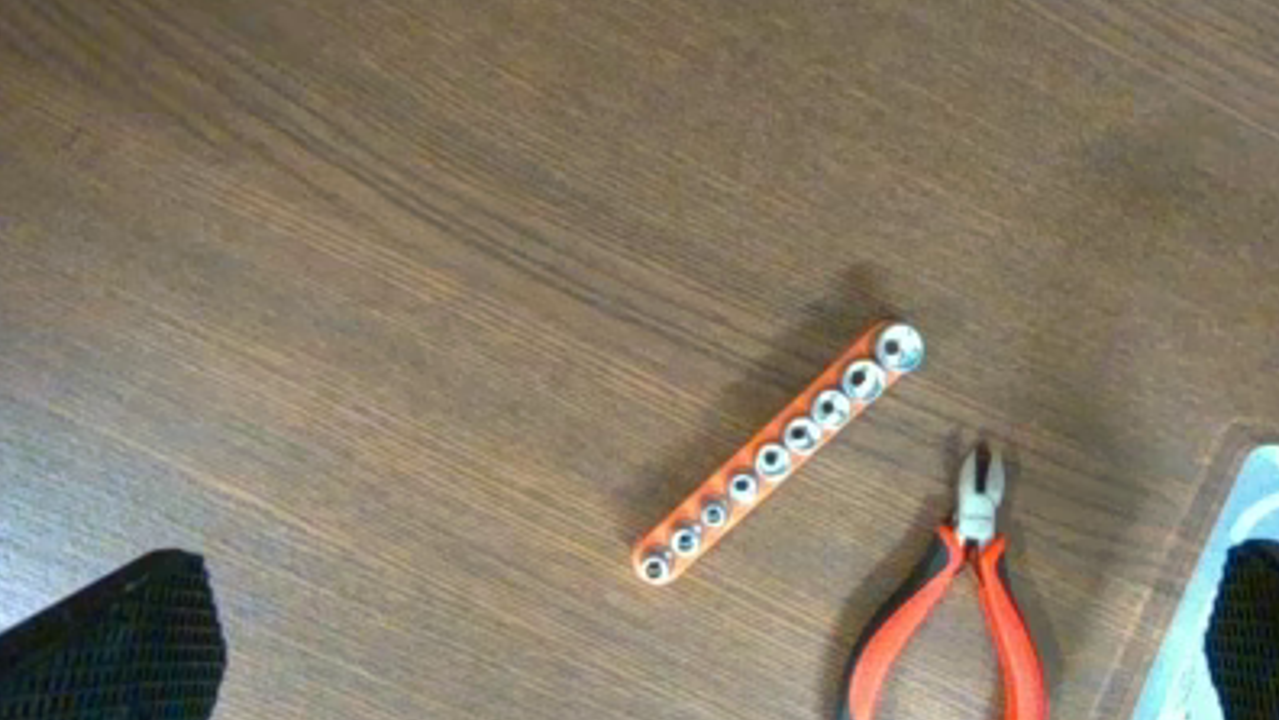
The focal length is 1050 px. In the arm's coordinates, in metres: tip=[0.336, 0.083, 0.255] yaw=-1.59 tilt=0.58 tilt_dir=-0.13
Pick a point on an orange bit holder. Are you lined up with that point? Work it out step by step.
Orange bit holder: pixel (889, 343)
Spot straight below the gripper: (666, 419)
Gap right in the picture ≈ 0.077 m
Gap up in the picture ≈ 0.025 m
Picture right, in the arm's axes = (cos(yaw), sin(yaw)) = (cos(-1.59), sin(-1.59)) = (-0.019, -1.000)
Picture up, in the arm's axes = (-sin(yaw), cos(yaw)) = (1.000, -0.019)
Move = gap right · picture right + gap up · picture up = 0.077 · (-0.019, -1.000) + 0.025 · (1.000, -0.019) = (0.024, -0.077) m
Goal = tip + move = (0.336, 0.083) + (0.024, -0.077) = (0.360, 0.006) m
Distance to move = √(0.024² + (-0.077)²) = 0.081 m
Lined up (within 0.02 m)? 0.081 ≥ 0.02, so no
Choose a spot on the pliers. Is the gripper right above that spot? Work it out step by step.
Pliers: pixel (967, 540)
Spot straight below the gripper: (666, 419)
Gap right in the picture ≈ 0.103 m
Gap up in the picture ≈ -0.041 m
Picture right, in the arm's axes = (cos(yaw), sin(yaw)) = (cos(-1.59), sin(-1.59)) = (-0.019, -1.000)
Picture up, in the arm's axes = (-sin(yaw), cos(yaw)) = (1.000, -0.019)
Move = gap right · picture right + gap up · picture up = 0.103 · (-0.019, -1.000) + (-0.041) · (1.000, -0.019) = (-0.043, -0.102) m
Goal = tip + move = (0.336, 0.083) + (-0.043, -0.102) = (0.293, -0.019) m
Distance to move = √((-0.043)² + (-0.102)²) = 0.111 m
Lined up (within 0.02 m)? 0.111 ≥ 0.02, so no
